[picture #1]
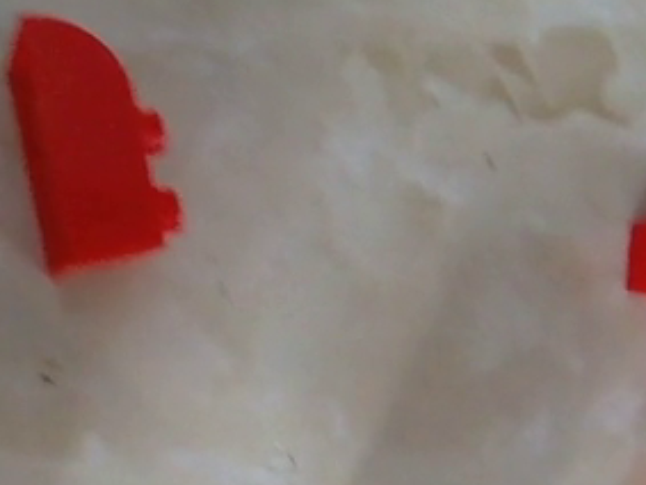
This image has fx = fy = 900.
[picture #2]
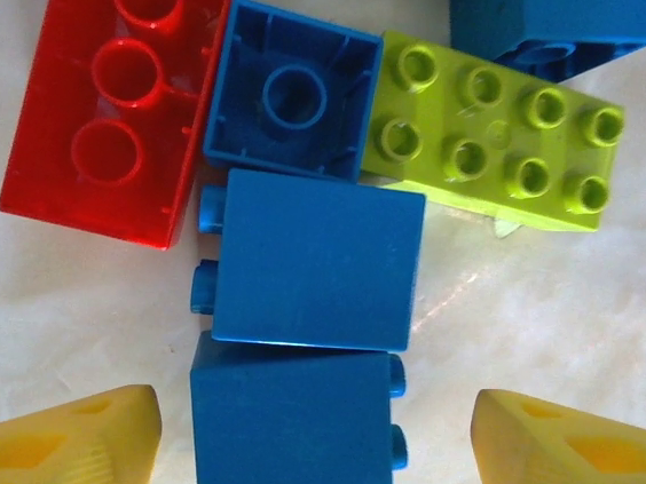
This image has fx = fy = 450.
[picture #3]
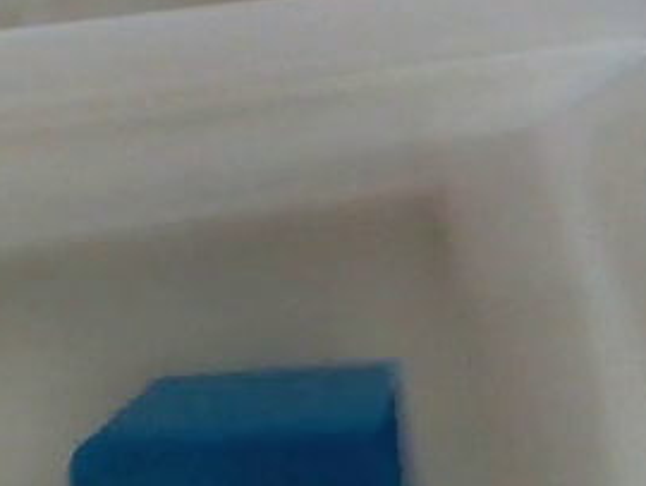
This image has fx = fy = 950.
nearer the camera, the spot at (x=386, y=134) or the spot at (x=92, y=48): the spot at (x=92, y=48)
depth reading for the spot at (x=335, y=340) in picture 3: 161 mm
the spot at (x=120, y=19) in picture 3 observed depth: 85 mm
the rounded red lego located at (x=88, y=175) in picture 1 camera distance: 166 mm
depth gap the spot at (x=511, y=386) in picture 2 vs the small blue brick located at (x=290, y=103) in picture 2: 32 mm
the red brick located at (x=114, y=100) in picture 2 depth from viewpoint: 85 mm
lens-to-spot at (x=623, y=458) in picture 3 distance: 120 mm
